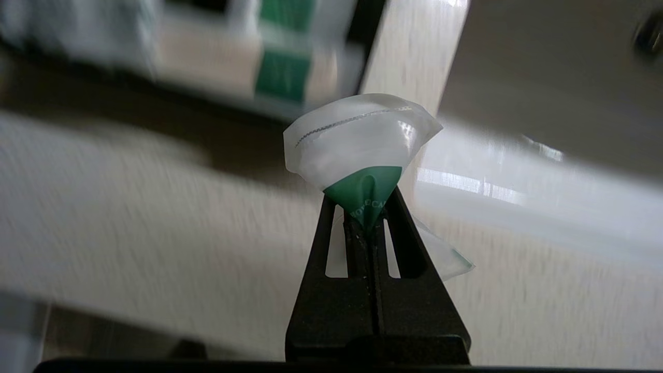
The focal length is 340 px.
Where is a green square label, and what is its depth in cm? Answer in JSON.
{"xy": [284, 68], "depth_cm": 17.1}
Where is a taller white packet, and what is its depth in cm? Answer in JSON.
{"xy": [353, 143], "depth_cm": 11.1}
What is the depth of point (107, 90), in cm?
20.6
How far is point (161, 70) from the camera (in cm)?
17.5
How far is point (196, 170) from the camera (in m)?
0.215
